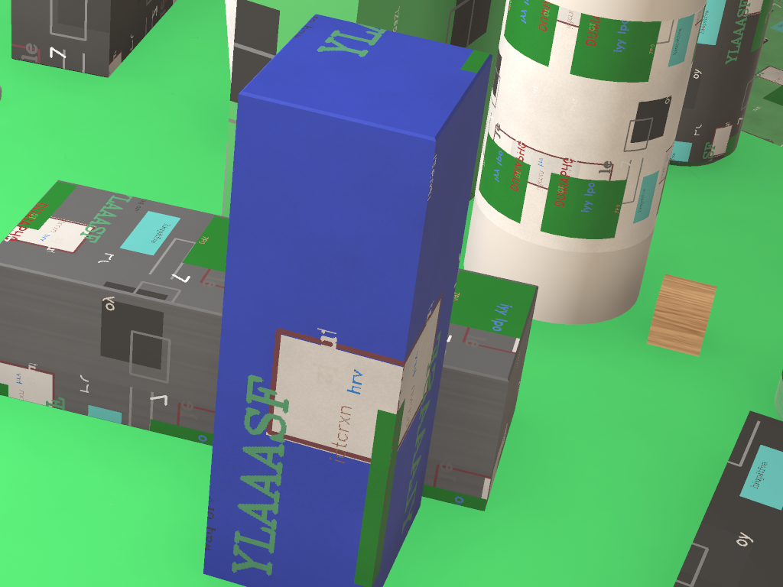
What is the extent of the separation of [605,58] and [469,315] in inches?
5.35

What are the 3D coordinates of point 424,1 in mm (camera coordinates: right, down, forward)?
(15, -128, 724)

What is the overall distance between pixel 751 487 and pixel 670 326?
12.9 centimetres

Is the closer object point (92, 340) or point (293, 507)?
point (293, 507)

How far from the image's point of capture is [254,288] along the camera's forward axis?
538mm

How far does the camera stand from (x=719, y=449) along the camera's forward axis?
0.71 metres

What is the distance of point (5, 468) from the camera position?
646 mm

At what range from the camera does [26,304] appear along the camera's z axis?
65.8 cm

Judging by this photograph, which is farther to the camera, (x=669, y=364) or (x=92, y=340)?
(x=669, y=364)

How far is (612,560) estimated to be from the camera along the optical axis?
2.105ft

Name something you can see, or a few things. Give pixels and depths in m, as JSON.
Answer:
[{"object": "cube", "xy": [681, 315], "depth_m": 0.765}]

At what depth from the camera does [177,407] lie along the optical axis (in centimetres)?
66.7

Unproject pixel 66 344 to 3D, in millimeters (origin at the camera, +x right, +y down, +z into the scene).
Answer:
(-130, 20, 663)

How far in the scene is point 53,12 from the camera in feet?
3.07

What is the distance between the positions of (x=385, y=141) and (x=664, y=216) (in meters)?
0.42

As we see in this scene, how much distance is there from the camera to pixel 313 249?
20.63 inches

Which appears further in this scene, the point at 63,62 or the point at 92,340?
the point at 63,62

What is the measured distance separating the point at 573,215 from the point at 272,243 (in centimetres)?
25.5
